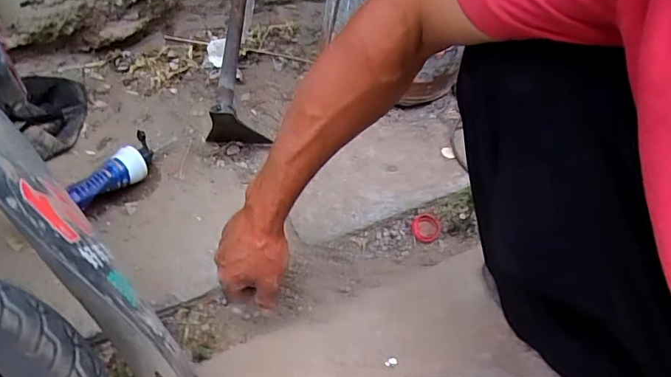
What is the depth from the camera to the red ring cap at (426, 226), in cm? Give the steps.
Opposite edges: (411, 228), (441, 228)
Physical size parallel to the image plane: about 4.6 cm
Size in pixels = 441 - 411 = 30 px
Focal length: about 460 px
Depth = focal length * physical size / size in pixels = 460 * 4.6 / 30 = 70.5 cm
